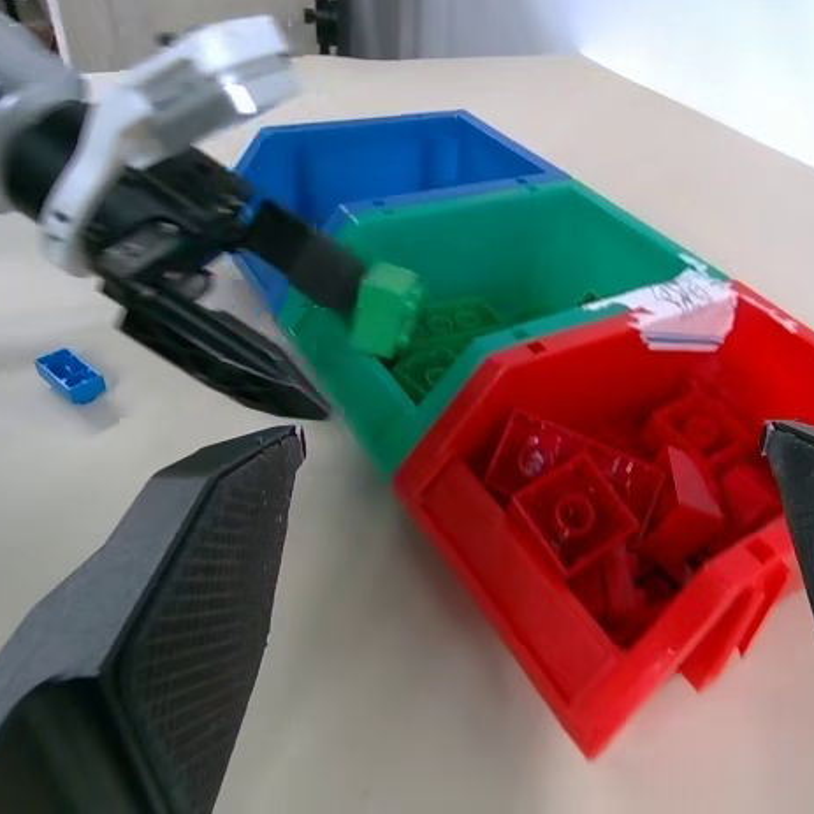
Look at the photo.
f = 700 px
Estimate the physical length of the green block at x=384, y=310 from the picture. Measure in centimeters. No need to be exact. Probably 4 cm.
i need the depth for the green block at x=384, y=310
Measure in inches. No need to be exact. About 11 in.
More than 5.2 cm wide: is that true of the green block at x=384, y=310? no
